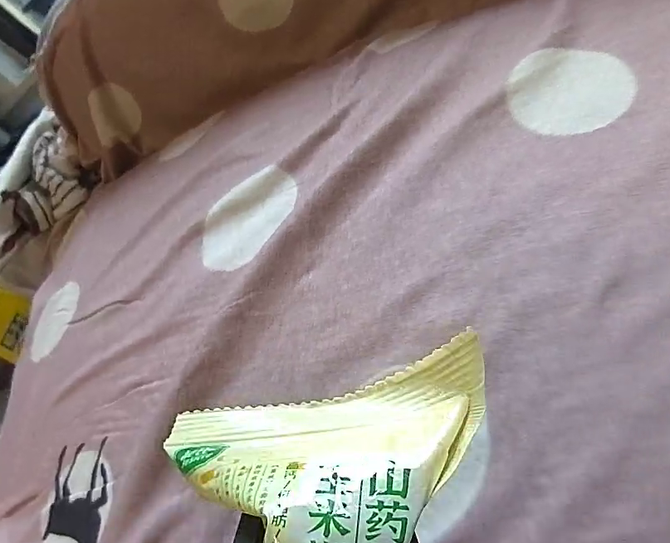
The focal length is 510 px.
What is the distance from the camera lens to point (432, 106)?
0.277 meters

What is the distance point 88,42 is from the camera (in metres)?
0.445

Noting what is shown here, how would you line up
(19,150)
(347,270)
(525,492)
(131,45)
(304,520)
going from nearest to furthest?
(304,520) → (525,492) → (347,270) → (131,45) → (19,150)

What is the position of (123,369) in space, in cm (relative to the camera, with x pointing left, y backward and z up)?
(13.1, -29.2, -5.6)

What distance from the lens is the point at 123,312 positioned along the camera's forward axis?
32.7 cm

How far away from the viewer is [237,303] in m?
0.253

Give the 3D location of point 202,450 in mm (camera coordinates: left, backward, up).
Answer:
(31, -110, -41)

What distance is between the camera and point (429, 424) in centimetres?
10.4

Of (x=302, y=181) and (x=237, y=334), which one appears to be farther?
(x=302, y=181)

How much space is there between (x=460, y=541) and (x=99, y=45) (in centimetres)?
52.2

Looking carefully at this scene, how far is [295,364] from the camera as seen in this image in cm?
22.5

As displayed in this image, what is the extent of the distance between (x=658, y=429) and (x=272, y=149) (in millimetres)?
285

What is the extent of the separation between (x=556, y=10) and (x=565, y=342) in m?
0.236

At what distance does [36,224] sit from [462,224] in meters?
0.493

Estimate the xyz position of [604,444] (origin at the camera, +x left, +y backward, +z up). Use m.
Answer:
(-0.087, -0.139, -0.051)

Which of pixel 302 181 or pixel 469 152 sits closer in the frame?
pixel 469 152

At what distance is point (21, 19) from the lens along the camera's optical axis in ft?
3.271

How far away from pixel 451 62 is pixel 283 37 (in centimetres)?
19.5

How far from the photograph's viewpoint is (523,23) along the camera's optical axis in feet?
0.944

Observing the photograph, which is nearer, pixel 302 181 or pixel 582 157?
pixel 582 157

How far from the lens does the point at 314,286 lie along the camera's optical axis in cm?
24.6

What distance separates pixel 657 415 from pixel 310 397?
13.7cm

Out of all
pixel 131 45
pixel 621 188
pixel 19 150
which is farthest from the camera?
pixel 19 150
